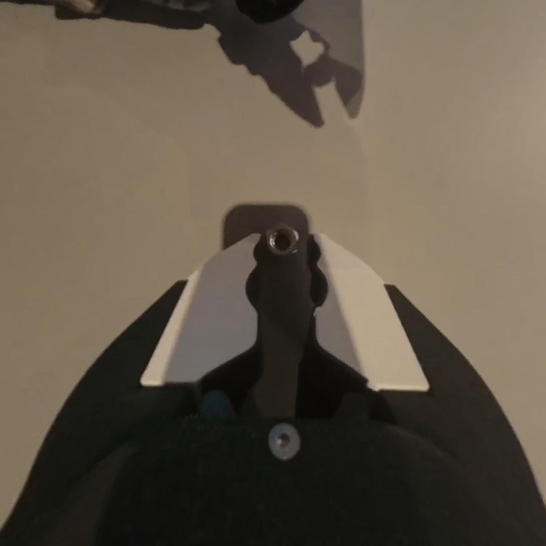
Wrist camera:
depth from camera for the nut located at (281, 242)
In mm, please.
Roughly 144 mm.
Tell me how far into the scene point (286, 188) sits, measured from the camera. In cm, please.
Depth: 15.0 cm.
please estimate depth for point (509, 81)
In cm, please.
I'd estimate 14.9 cm.
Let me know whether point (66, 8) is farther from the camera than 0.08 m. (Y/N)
Y
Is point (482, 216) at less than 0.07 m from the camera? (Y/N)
N
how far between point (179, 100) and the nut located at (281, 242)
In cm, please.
I'd say 10.9 cm.
